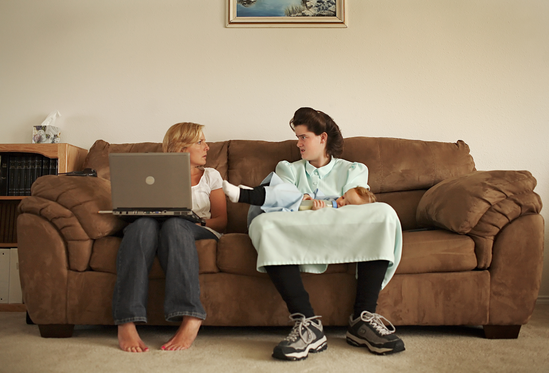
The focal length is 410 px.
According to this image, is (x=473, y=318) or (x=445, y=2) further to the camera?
(x=445, y=2)

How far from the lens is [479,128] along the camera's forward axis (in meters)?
2.51

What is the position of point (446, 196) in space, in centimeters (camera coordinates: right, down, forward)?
(71, 4, 170)

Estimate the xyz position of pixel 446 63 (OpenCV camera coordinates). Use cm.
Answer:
(107, -76, 255)

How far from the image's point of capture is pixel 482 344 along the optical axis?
58.6 inches

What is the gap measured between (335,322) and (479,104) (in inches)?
68.2

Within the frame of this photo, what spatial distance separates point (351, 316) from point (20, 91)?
2.45 metres

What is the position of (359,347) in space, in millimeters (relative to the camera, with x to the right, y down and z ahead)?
(300, 568, 1450)

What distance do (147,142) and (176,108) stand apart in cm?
39

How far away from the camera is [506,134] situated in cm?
250

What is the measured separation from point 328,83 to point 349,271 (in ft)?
4.57

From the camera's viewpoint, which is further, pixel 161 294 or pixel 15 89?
pixel 15 89

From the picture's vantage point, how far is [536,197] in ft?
5.12

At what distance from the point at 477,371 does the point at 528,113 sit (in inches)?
73.8

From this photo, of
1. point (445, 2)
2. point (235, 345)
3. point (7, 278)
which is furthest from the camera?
point (445, 2)

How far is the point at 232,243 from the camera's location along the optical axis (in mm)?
1587

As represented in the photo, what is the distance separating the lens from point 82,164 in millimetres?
2406

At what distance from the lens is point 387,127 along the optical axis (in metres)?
2.54

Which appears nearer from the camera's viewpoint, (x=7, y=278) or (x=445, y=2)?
(x=7, y=278)

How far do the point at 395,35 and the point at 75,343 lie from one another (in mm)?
2382

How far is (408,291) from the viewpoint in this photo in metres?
1.56

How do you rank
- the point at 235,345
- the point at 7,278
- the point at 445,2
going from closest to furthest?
the point at 235,345 → the point at 7,278 → the point at 445,2

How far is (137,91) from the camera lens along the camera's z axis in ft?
8.48
